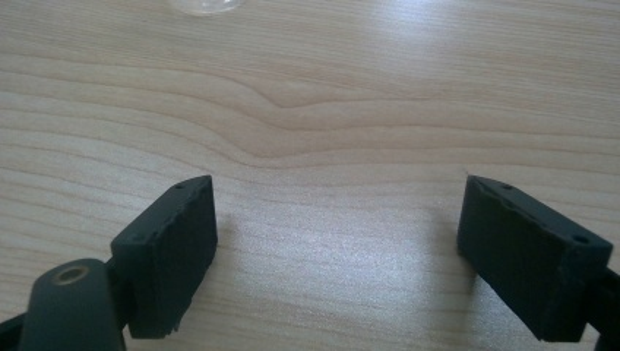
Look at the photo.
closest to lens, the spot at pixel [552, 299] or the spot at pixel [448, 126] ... The spot at pixel [552, 299]
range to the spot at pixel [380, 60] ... 14.3 centimeters
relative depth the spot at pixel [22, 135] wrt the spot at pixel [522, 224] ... 5.7 centimeters
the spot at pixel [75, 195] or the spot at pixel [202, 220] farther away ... The spot at pixel [75, 195]
